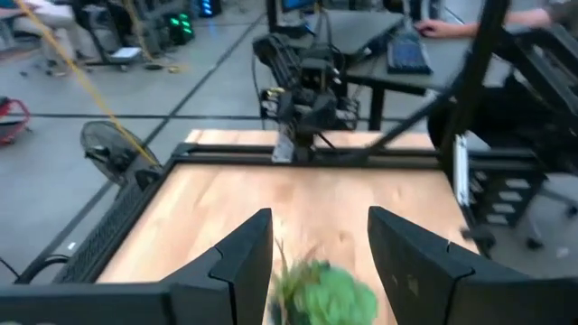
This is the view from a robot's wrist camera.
the plant at (327, 291) distance from viewpoint: 0.34 m
closer one (the spot at (55, 61), the spot at (404, 143)): the spot at (404, 143)
lens-to-spot at (16, 216) distance: 1.91 m
